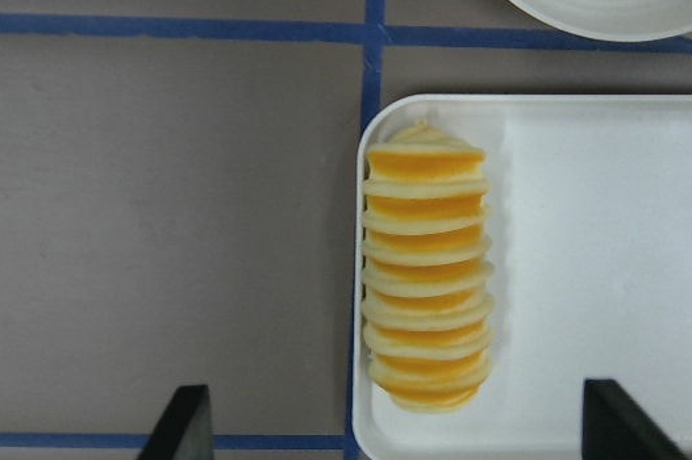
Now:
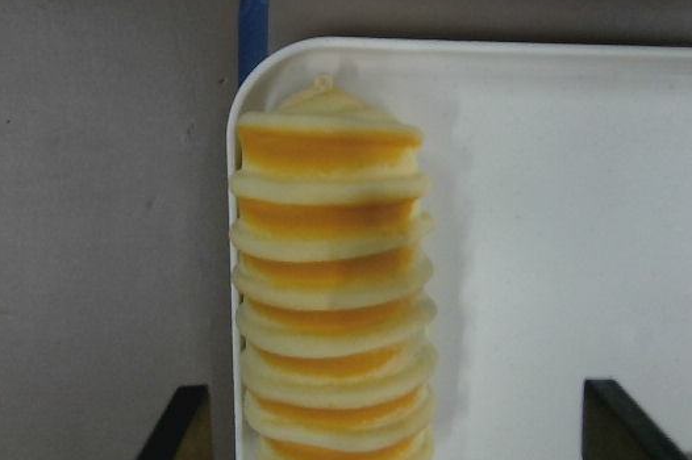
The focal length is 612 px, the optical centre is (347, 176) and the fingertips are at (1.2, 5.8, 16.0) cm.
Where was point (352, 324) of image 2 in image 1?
[445, 274]
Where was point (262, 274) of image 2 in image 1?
[387, 244]
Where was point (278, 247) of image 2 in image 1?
[402, 226]
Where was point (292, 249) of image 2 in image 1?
[411, 227]
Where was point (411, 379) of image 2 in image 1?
[479, 312]
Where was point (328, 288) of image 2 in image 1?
[430, 251]
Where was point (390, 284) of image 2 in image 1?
[467, 249]
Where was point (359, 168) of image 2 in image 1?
[450, 175]
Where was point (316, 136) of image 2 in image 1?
[425, 156]
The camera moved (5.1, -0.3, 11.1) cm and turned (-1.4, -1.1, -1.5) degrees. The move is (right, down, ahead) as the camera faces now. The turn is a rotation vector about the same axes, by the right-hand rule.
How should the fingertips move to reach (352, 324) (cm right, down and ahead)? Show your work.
Match in image 1: (445, 274)
Lens distortion: small
Without the rotation = (445, 274) rotated by (1.4, 1.1, 1.5) degrees = (454, 262)
Parallax in x = 454 - 352 = 102 px
Pixels from centre = 454 - 347 = 107 px
Depth = (focal length * move right - pixels from centre * move ahead) / parallax = (612 * 5.1 - 107 * 11.1) / 102 = (3121.2 - 1187.7) / 102 = 1933.5 / 102 = 19.0 cm
Right of the camera = (x - centre x) * depth / focal length = (352 - 347) * 19.0 / 612 = 0.2 cm
Down from the camera = (y - centre y) * depth / focal length = (324 - 176) * 19.0 / 612 = 4.6 cm
Offset = (right, down, depth) - fingertips = (0.2, 4.6, 19.0) - (1.2, 5.8, 16.0) = (-1.0, -1.2, 3.0) cm
Would the fingertips close on that exact spot? no
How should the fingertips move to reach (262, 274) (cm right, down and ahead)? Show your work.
Match in image 1: (387, 244)
Lens distortion: small
Without the rotation = (387, 244) rotated by (1.4, 1.1, 1.5) degrees = (397, 230)
Parallax in x = 397 - 262 = 135 px
Pixels from centre = 397 - 347 = 50 px
Depth = (focal length * move right - pixels from centre * move ahead) / parallax = (612 * 5.1 - 50 * 11.1) / 135 = (3121.2 - 555) / 135 = 2566.2 / 135 = 19.0 cm
Right of the camera = (x - centre x) * depth / focal length = (262 - 347) * 19.0 / 612 = -2.6 cm
Down from the camera = (y - centre y) * depth / focal length = (274 - 176) * 19.0 / 612 = 3.0 cm
Offset = (right, down, depth) - fingertips = (-2.6, 3.0, 19.0) - (1.2, 5.8, 16.0) = (-3.8, -2.8, 3.0) cm
Would the fingertips close on that exact spot? no
